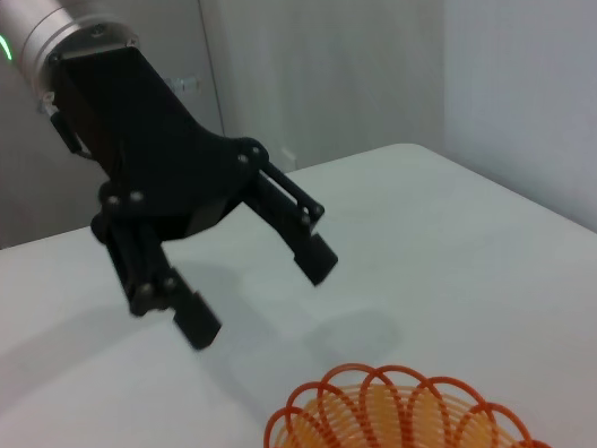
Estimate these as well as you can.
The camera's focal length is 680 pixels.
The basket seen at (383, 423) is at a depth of 14.6 in.
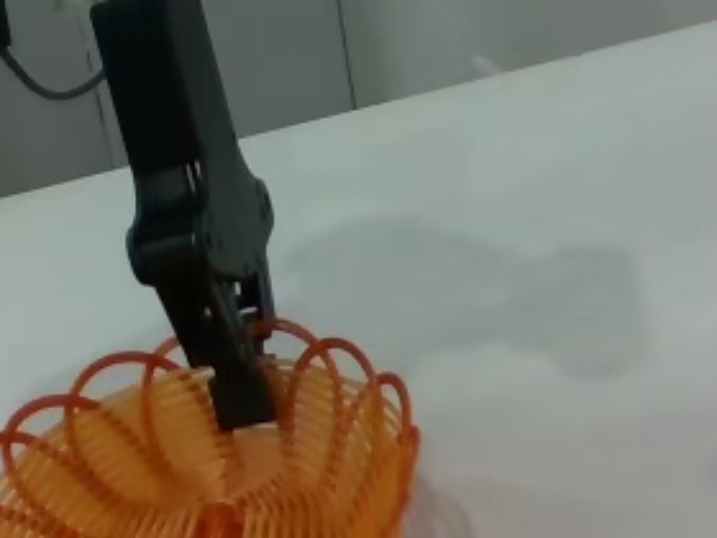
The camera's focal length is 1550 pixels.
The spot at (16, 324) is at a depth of 24.4 in.
